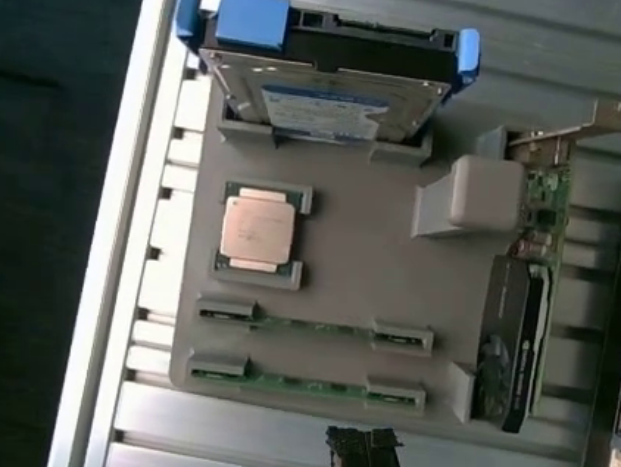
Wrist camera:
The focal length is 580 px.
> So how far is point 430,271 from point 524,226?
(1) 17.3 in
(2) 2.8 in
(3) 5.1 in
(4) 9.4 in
2
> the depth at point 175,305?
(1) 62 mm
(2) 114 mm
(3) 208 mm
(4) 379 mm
4
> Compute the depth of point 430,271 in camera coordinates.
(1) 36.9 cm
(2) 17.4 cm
1
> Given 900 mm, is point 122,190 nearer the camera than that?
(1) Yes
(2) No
1
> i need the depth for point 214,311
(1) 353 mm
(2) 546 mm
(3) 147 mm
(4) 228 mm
1
